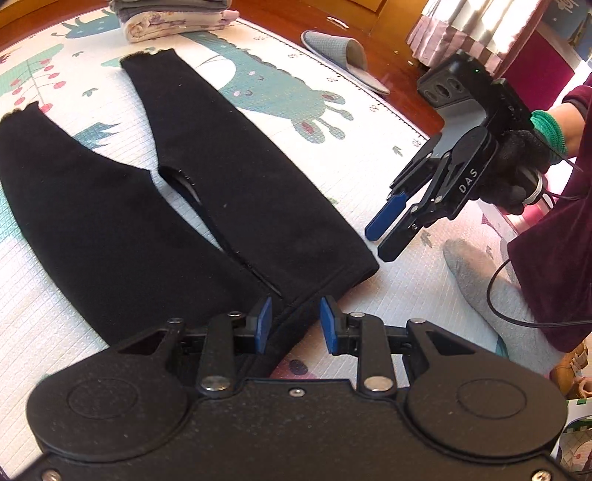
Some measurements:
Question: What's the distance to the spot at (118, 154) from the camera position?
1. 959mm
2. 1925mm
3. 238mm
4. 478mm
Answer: 3. 238mm

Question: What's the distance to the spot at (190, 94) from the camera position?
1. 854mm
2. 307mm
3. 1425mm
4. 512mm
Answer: 2. 307mm

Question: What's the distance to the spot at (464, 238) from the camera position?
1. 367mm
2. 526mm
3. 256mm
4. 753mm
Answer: 1. 367mm

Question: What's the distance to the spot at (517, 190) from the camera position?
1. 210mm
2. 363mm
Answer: 1. 210mm

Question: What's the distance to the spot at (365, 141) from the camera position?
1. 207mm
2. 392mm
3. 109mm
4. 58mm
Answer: 2. 392mm

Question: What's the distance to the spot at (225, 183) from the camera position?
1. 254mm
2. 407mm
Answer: 1. 254mm

